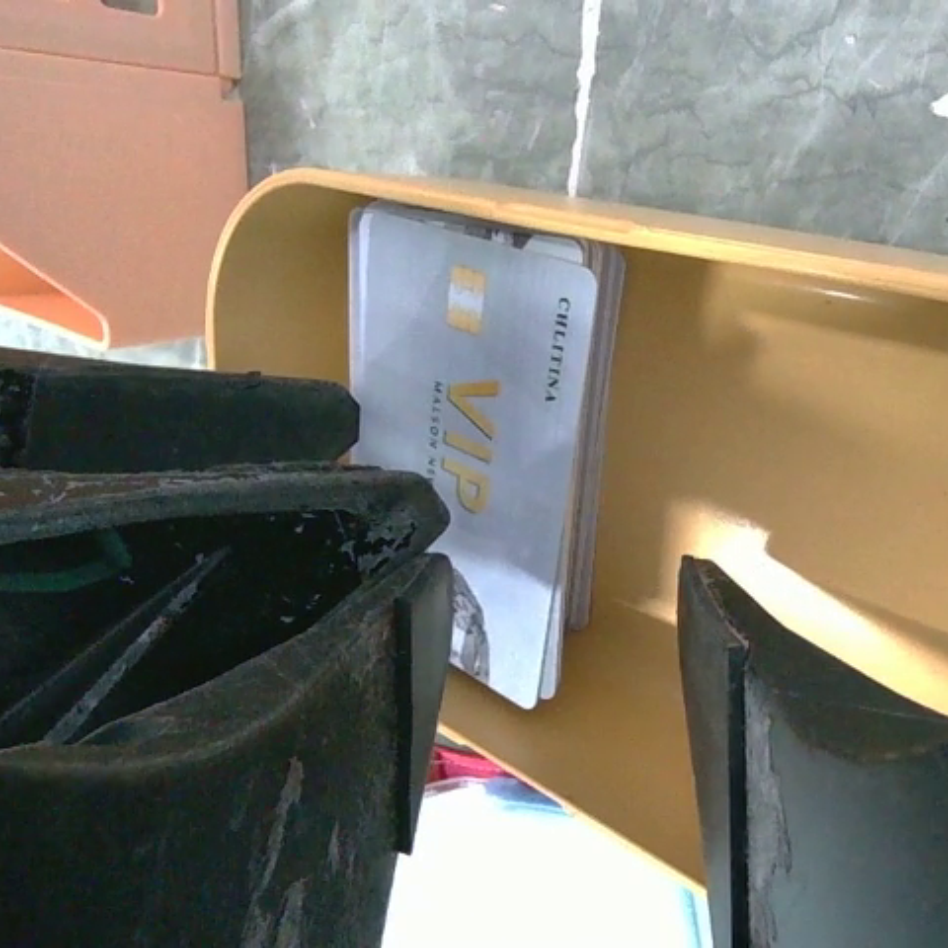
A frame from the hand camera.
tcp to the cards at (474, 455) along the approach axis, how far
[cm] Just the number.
2.3
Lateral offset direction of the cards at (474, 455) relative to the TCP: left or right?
left
